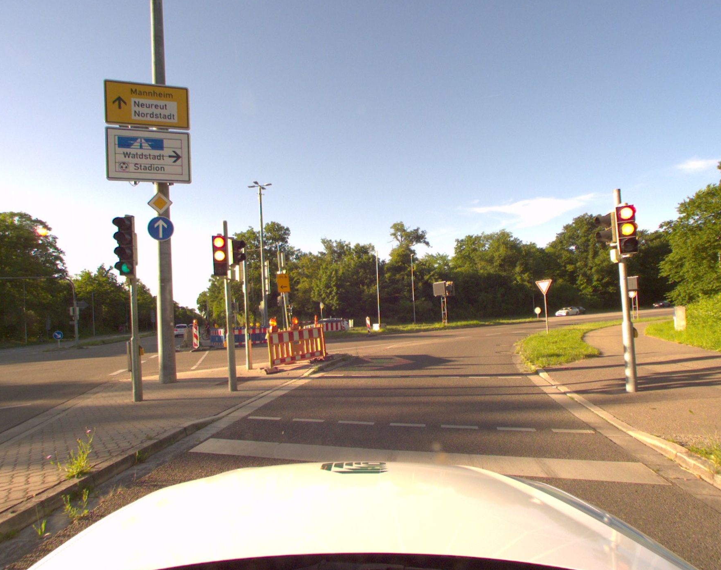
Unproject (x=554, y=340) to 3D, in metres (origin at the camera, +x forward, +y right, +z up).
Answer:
(16.47, 7.93, -2.27)

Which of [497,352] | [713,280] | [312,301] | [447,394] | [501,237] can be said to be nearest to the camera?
[447,394]

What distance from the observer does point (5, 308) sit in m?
55.3

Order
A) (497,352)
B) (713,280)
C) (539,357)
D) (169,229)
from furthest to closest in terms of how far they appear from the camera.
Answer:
1. (713,280)
2. (497,352)
3. (539,357)
4. (169,229)

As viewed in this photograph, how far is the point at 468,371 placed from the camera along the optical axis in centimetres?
1025

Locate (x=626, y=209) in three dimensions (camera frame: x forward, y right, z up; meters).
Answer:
(6.95, 4.47, 1.24)

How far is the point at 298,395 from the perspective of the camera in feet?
24.4

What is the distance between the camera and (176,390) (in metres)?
8.46

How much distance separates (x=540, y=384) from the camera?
8.23 m

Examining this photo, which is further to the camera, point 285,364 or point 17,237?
point 17,237

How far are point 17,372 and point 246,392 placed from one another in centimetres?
1129

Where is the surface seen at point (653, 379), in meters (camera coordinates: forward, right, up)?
(7.72, 5.61, -1.79)

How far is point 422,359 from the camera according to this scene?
12626mm

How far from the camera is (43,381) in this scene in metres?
10.8

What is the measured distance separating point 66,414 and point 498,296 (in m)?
71.6

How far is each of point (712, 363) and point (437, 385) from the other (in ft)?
19.7

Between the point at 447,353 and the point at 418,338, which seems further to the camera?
the point at 418,338

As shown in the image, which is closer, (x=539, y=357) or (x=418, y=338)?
(x=539, y=357)

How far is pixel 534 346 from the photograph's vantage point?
13329mm

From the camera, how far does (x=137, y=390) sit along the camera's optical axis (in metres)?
8.78

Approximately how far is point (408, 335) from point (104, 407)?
20924 mm

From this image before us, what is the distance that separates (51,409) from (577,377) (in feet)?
34.2

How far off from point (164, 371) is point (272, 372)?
391 centimetres
